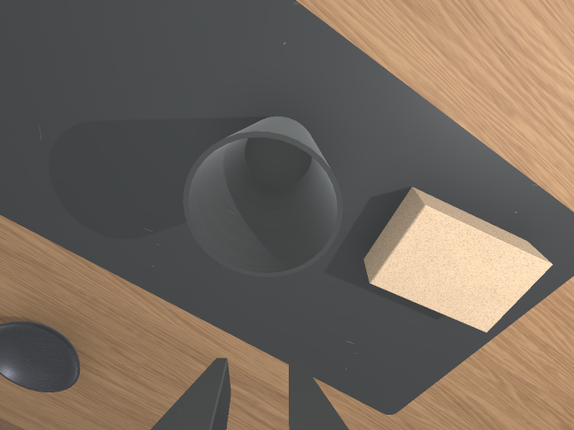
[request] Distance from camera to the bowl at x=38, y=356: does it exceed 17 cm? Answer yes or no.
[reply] Yes.
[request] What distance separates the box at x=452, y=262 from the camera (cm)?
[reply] 28.7 cm.
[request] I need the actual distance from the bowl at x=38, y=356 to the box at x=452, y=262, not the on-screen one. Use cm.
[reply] 46.3 cm.
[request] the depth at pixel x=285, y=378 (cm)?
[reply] 41.5 cm.
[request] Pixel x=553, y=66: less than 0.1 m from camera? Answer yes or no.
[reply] No.
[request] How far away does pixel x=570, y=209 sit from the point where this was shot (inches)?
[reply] 12.0 in.
